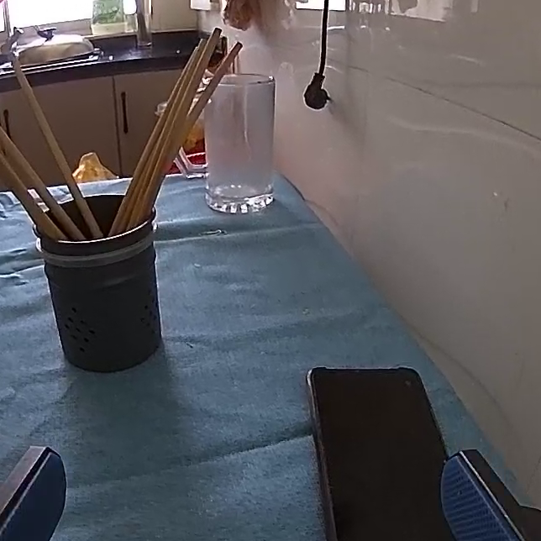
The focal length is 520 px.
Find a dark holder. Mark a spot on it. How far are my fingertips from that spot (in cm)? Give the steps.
Where the fingertips would meet: at (256, 452), depth ~ 12.9 cm
Dark holder: at (105, 288), depth ~ 31.1 cm
Forward = object depth - fingertip depth = 31.1 - 12.9 = 18.2 cm
Right of the fingertips ~ -9.2 cm
Down from the fingertips ~ -5.0 cm
Straight-line distance = sqrt(forward**2 + right**2 + down**2) = sqrt(18.2**2 + (-9.2)**2 + (-5.0)**2) = 21.0 cm
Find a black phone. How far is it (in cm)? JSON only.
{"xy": [376, 433], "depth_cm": 28.9}
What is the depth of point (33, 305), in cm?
41.3
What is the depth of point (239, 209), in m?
0.580
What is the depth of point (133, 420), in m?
0.310
